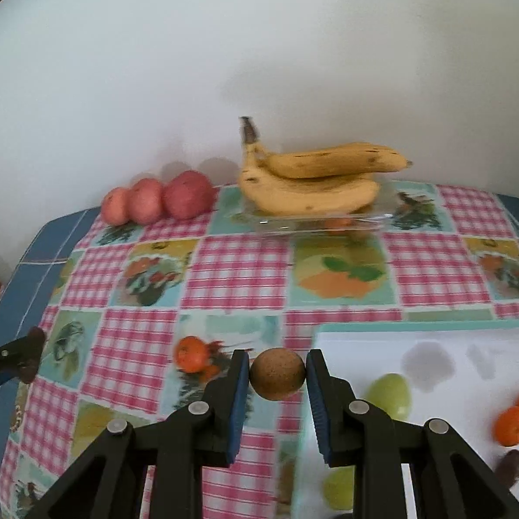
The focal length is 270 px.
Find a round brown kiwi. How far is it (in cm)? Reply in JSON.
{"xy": [277, 373], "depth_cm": 11.2}
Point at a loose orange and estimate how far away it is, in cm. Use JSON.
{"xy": [191, 353], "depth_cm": 23.8}
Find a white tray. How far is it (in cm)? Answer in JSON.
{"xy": [472, 334], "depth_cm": 21.6}
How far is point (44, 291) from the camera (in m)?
0.368
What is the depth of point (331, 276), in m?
0.292
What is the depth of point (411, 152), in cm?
34.9
